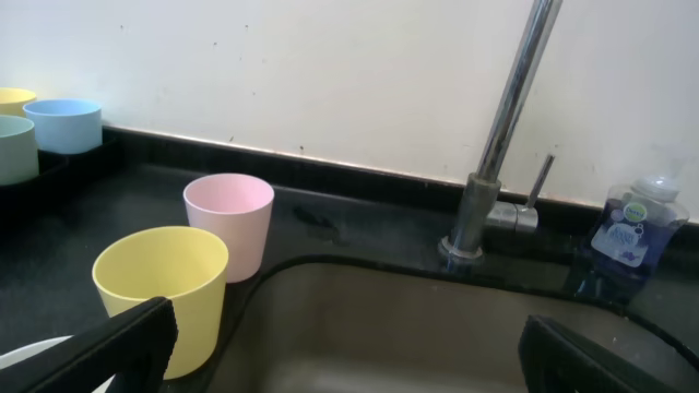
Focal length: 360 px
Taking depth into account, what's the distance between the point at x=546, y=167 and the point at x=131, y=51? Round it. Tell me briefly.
21 inches

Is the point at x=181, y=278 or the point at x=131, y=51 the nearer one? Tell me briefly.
The point at x=181, y=278 sits closer.

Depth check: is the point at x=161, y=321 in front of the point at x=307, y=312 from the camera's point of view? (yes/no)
Yes

